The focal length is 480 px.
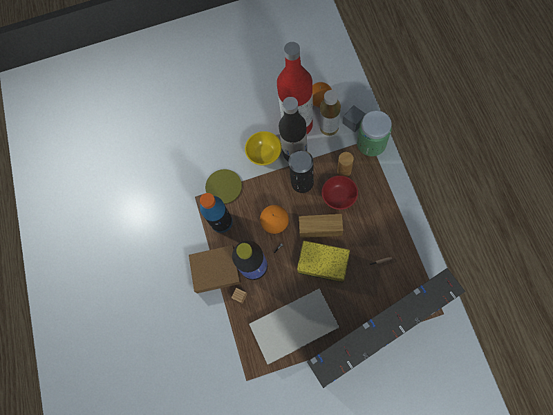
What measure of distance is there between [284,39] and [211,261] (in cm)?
62.6

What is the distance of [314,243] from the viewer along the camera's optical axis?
3.490 feet

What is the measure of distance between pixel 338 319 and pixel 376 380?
0.469 ft

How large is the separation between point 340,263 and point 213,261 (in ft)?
0.92

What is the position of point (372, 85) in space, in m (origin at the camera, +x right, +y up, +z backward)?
(0.384, 0.486, -1.923)

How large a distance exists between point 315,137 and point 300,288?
371 mm

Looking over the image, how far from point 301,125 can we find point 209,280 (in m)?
0.39

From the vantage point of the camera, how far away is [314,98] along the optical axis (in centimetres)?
116.6

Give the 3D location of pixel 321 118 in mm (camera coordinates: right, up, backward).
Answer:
(104, 208, -1128)

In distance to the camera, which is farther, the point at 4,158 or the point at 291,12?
the point at 4,158

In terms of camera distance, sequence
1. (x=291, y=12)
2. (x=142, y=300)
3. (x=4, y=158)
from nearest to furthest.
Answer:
(x=142, y=300) → (x=291, y=12) → (x=4, y=158)

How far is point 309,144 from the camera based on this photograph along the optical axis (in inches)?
46.46

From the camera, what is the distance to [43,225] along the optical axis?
3.834 feet

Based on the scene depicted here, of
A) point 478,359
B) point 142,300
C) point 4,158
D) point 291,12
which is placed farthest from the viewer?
point 4,158

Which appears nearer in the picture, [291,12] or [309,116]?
[309,116]

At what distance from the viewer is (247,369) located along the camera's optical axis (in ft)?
3.37

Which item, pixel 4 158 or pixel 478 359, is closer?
pixel 478 359

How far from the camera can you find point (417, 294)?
2.810 feet

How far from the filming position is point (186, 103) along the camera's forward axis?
124.3 centimetres

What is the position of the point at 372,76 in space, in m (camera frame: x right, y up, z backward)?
(0.384, 0.525, -1.936)

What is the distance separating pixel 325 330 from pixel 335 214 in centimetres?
25.0

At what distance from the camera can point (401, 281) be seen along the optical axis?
1.06m

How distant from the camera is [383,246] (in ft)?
3.57
